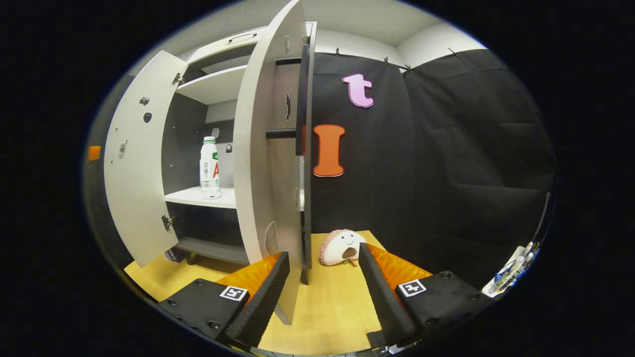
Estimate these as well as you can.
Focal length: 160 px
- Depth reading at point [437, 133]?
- 71.6 cm
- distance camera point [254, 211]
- 14.5 cm
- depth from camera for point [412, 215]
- 87.1 cm
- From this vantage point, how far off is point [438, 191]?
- 72.7 cm
